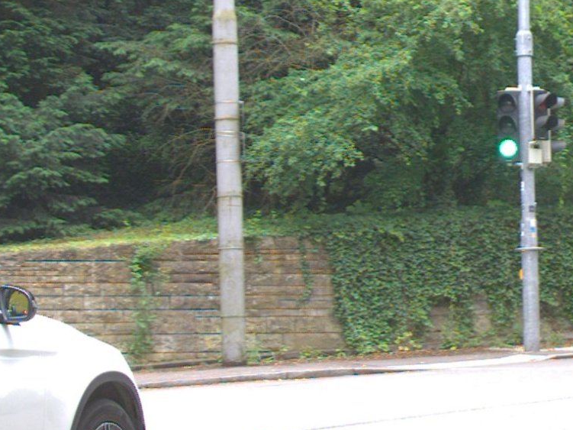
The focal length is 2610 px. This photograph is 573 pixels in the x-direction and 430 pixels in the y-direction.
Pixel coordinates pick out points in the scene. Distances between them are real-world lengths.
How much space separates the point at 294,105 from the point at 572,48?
3639 millimetres

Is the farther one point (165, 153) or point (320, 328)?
point (165, 153)

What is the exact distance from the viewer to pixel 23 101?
3358 cm

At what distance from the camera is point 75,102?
34623mm

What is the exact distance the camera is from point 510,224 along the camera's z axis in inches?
1322

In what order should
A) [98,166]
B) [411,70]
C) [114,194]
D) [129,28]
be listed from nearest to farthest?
[411,70] → [98,166] → [129,28] → [114,194]

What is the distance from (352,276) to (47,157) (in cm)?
427

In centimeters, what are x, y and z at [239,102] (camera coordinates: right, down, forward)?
(-55, -132, 3117)

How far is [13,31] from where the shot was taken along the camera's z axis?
3499 centimetres

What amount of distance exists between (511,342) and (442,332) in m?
0.89

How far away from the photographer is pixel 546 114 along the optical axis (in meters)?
31.2

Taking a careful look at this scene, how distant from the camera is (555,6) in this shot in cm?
3248

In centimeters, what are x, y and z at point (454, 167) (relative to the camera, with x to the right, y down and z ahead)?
(218, -61, 3390)

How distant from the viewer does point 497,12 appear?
3165 centimetres

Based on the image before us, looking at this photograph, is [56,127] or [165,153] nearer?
[56,127]

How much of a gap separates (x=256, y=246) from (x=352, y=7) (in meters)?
3.80

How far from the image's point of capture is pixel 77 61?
36.4 m

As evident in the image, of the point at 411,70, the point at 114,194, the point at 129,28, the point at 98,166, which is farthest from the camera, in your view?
the point at 114,194

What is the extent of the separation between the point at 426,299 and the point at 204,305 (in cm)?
295

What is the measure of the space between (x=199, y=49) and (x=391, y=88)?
4114 millimetres

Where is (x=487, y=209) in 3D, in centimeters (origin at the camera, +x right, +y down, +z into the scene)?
(260, -7, 3382)

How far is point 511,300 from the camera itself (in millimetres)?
33413

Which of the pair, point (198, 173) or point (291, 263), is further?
point (198, 173)
